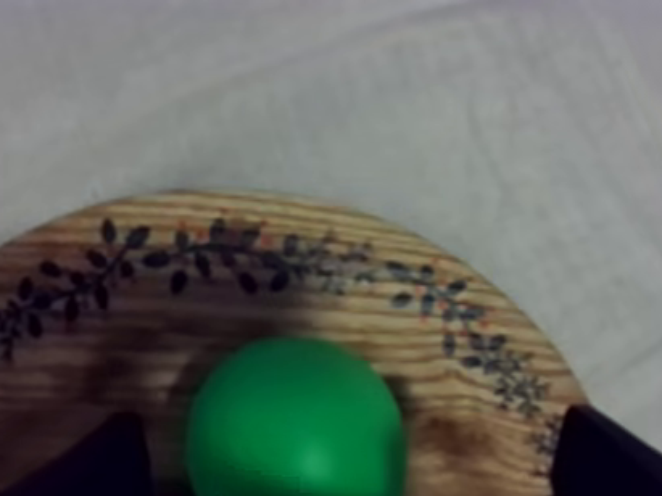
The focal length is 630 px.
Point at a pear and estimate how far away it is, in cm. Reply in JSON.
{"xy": [297, 453], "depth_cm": 15.8}
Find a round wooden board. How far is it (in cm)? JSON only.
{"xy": [8, 322], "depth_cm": 19.2}
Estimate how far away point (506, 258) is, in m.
0.246
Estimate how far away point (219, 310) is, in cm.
21.2
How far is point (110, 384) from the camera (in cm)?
20.3
